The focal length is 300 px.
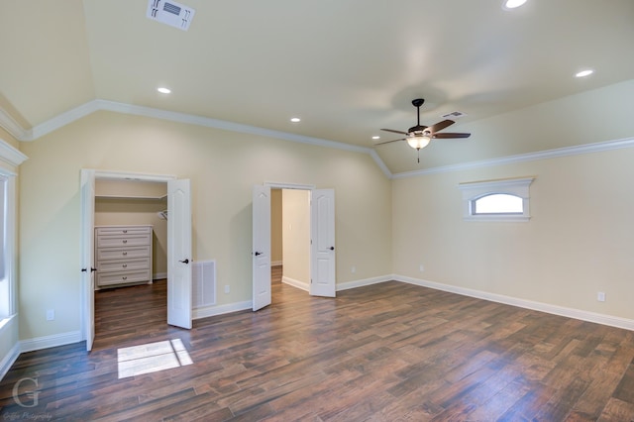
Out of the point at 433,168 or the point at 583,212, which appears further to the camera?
the point at 433,168

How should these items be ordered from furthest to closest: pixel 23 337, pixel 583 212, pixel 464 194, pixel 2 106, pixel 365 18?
pixel 464 194
pixel 583 212
pixel 23 337
pixel 2 106
pixel 365 18

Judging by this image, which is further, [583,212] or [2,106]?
[583,212]

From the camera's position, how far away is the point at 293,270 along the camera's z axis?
6.89 meters

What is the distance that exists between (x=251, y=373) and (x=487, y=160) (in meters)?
5.39

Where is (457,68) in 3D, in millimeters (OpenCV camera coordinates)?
(1521, -1543, 3211)

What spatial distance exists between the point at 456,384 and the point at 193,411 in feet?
7.71

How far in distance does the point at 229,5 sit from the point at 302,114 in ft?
7.98

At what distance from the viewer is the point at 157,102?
411cm

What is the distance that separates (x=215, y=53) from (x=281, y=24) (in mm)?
836

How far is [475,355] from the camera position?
3387 millimetres

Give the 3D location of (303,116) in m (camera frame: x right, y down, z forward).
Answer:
(-0.21, -1.51, 4.73)

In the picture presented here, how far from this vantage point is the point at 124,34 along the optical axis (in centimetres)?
259

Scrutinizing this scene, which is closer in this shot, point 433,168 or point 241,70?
point 241,70

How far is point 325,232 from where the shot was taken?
5.95 meters

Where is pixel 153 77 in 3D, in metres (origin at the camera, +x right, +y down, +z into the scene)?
(-1.88, -1.53, 3.40)

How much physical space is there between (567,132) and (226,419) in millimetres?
5652

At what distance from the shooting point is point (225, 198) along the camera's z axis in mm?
4953

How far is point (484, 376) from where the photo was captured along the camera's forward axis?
2.93m

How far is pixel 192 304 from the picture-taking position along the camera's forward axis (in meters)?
4.60

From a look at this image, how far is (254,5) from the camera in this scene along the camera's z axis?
2244 millimetres

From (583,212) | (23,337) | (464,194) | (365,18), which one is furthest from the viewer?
(464,194)

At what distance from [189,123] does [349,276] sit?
4339mm
